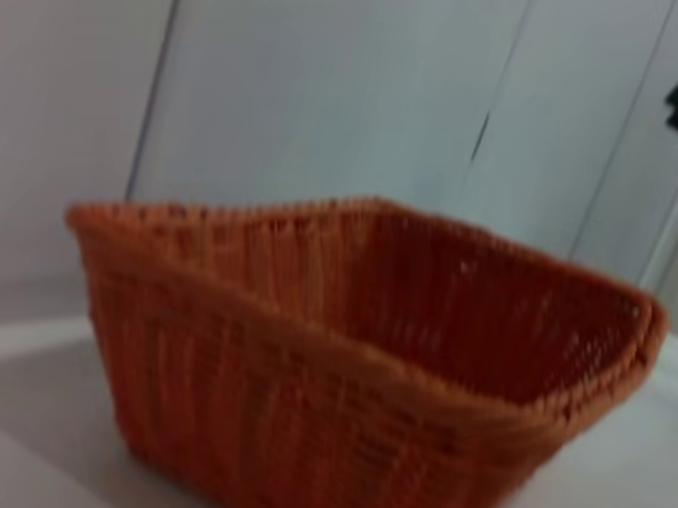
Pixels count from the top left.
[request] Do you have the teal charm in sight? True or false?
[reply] false
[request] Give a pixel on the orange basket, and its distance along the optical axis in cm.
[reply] (355, 383), 30.3 centimeters
